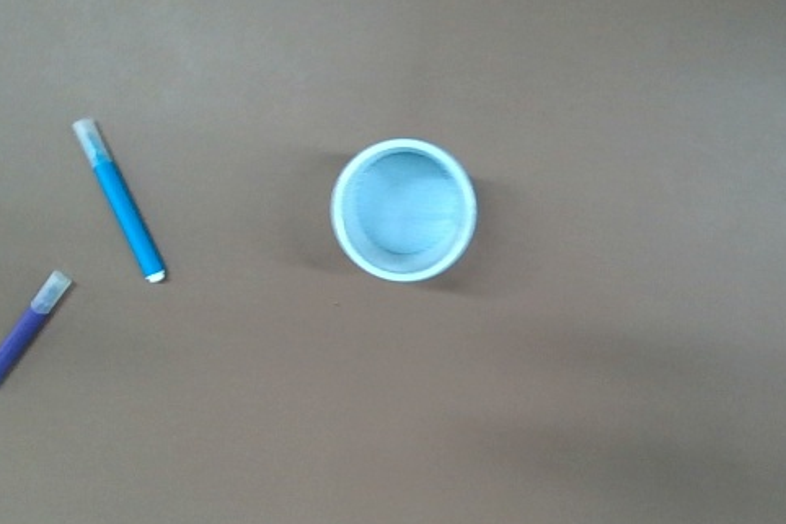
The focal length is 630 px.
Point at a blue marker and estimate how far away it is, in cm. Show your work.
Pixel: (111, 182)
Edge pixels: (81, 119), (159, 279)
Span in pixels = √((159 - 81)² + (279 - 119)²) = 178 px
Physical span ≈ 13.5 cm
Depth = focal length · physical span / span in pixels = 630 · 13.5 / 178 = 47.8 cm
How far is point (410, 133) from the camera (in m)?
0.48
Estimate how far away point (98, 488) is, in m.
0.57
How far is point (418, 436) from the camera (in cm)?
54.7
